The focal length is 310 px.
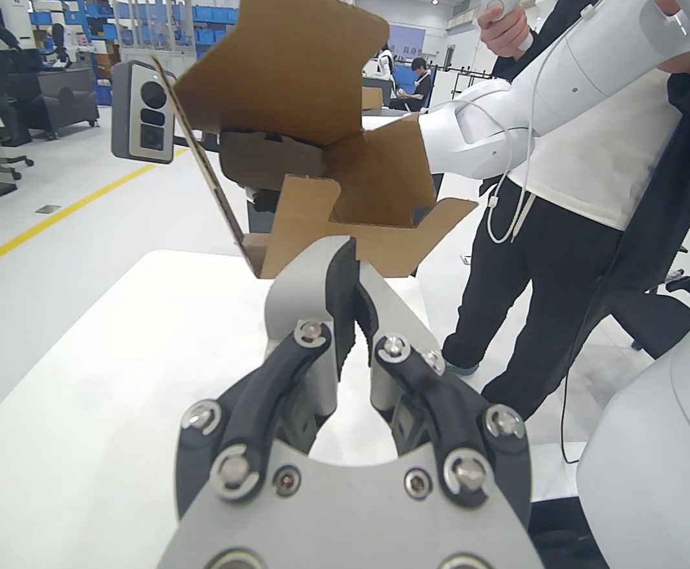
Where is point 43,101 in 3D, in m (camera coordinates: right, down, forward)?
(-3.110, -1.872, 2.895)

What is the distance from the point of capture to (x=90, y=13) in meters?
4.333

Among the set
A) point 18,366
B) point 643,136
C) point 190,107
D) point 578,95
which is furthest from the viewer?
point 18,366

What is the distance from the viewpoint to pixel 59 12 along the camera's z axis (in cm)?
299.1

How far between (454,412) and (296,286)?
0.191 ft

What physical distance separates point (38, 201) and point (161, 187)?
2.729 feet

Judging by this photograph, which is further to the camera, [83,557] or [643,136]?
[643,136]

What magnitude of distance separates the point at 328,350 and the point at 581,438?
148.7 cm

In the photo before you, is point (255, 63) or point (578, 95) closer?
point (255, 63)

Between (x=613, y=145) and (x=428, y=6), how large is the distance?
25.567 feet

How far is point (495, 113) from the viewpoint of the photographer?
0.372 metres

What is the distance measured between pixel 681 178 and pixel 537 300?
1.235ft

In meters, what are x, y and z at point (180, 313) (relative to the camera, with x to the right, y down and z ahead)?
(-0.287, 0.050, 0.542)

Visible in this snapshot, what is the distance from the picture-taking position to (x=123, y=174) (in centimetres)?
262.2

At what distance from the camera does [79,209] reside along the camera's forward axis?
6.835ft

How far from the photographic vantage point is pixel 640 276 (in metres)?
0.571

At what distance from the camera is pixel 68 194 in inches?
88.61

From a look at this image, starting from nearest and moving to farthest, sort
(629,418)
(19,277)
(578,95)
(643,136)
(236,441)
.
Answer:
1. (236,441)
2. (629,418)
3. (578,95)
4. (643,136)
5. (19,277)

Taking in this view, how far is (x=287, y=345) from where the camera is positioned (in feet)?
0.289

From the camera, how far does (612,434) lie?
295 millimetres

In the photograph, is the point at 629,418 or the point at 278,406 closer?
the point at 278,406

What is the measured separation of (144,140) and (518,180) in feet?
2.289

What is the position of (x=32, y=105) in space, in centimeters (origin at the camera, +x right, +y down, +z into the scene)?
(-322.9, -182.7, 288.7)
